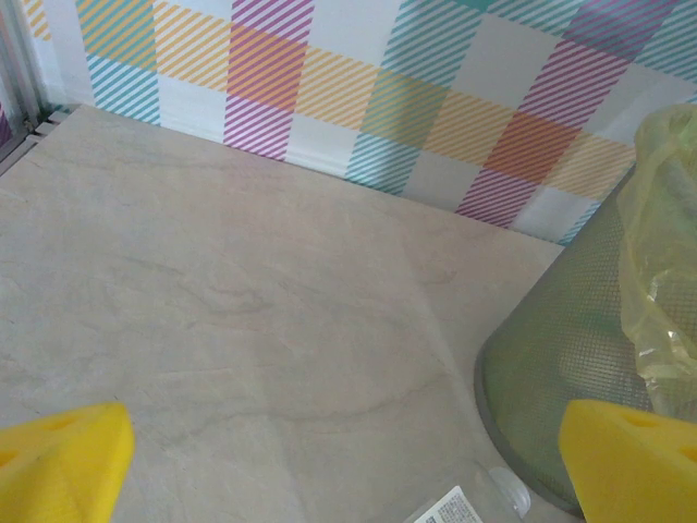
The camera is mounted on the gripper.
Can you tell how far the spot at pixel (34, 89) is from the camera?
0.548 meters.

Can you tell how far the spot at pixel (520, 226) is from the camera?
0.647 meters.

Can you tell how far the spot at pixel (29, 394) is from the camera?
0.336 meters.

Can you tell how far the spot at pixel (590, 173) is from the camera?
0.570 meters.

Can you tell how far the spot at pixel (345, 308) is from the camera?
0.469 meters.

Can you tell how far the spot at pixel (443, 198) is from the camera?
0.623 meters.

